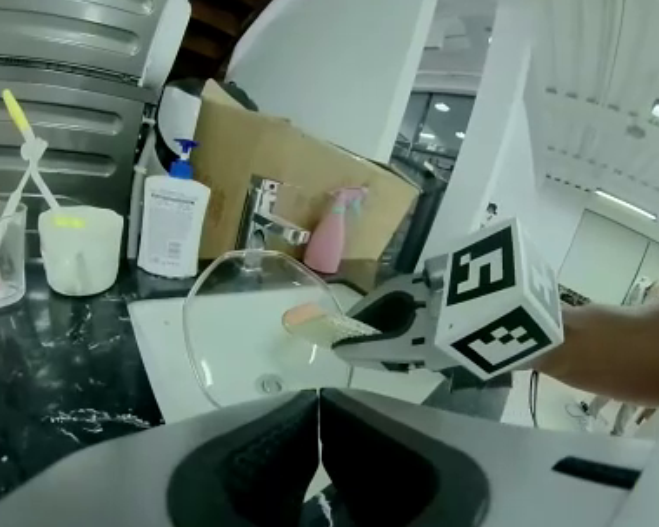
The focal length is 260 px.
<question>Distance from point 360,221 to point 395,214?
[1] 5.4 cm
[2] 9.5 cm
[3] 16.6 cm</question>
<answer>3</answer>
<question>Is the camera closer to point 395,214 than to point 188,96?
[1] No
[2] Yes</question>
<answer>2</answer>
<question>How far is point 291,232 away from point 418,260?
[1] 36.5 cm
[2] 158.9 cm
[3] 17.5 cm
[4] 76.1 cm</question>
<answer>2</answer>
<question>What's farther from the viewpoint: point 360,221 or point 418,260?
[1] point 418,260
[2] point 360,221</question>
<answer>1</answer>
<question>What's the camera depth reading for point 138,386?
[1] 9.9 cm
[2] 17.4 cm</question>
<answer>2</answer>
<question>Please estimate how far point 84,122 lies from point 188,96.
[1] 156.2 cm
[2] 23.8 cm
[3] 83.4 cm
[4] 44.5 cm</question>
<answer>3</answer>
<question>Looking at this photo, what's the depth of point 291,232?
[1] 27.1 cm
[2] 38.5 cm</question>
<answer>2</answer>
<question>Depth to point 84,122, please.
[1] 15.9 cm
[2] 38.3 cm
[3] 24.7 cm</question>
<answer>2</answer>
